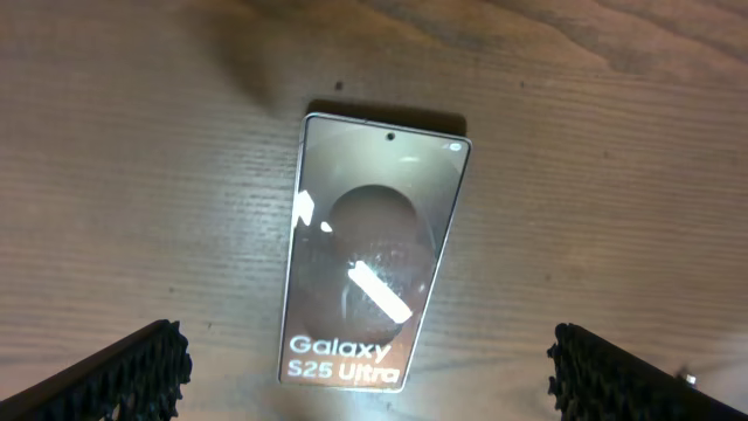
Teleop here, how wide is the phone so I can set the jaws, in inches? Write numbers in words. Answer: three inches
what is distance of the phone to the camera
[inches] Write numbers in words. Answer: seven inches
